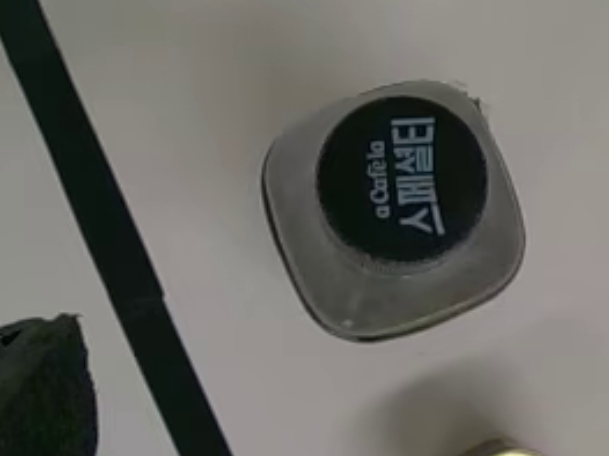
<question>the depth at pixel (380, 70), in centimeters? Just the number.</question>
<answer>37.5</answer>
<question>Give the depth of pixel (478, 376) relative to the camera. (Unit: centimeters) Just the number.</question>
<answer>35.8</answer>
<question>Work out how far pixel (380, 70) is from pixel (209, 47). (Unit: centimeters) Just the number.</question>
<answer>6.9</answer>
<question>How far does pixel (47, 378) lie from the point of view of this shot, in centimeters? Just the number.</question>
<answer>11.0</answer>
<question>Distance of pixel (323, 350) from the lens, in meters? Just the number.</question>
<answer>0.364</answer>
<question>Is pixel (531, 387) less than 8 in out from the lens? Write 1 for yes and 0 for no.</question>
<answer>0</answer>
